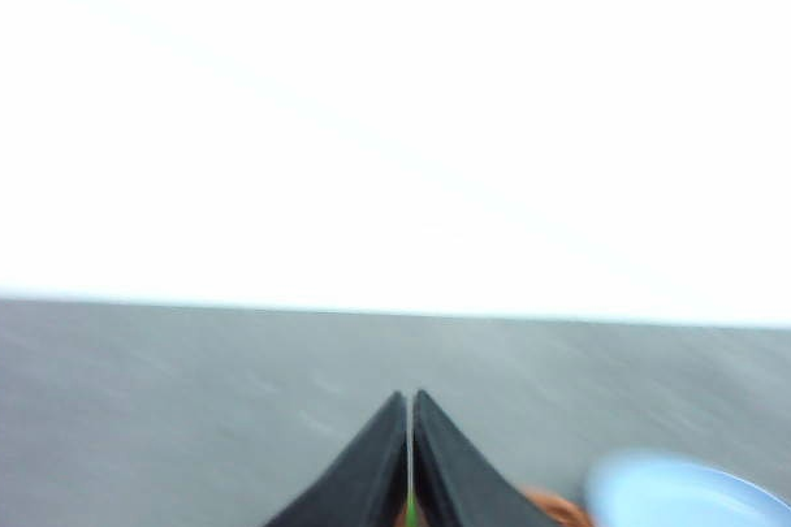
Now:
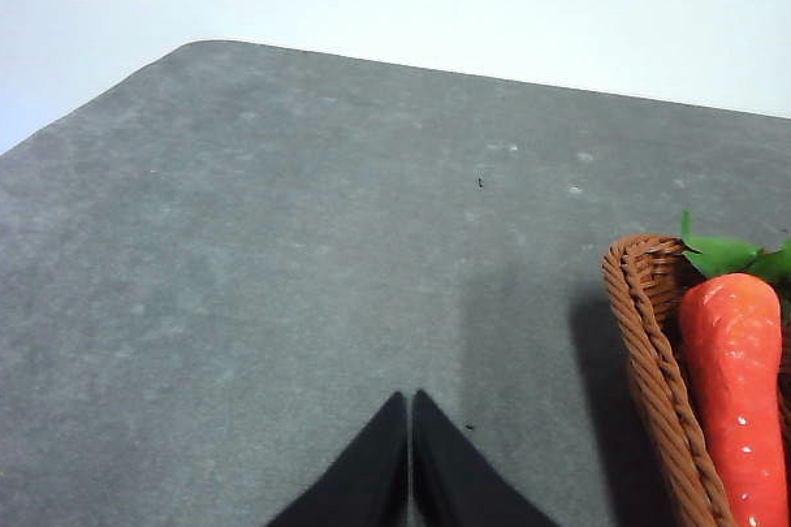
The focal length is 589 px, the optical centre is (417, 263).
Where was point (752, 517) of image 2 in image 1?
out of view
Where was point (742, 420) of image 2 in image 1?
out of view
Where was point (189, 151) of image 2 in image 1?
out of view
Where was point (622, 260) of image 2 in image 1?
hidden
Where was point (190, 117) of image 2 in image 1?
out of view
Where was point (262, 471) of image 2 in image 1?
out of view
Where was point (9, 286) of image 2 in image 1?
out of view
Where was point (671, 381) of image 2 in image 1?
out of view
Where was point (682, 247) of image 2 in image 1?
hidden
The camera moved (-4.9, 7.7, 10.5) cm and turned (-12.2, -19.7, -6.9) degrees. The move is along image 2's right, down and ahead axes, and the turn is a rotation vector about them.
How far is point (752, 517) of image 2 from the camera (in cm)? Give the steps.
Same point in image 1: out of view, so can't triangulate
Estimated depth ≈ 20.5 cm
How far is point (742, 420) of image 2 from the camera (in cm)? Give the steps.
Same point in image 1: out of view, so can't triangulate
Estimated depth ≈ 23.1 cm
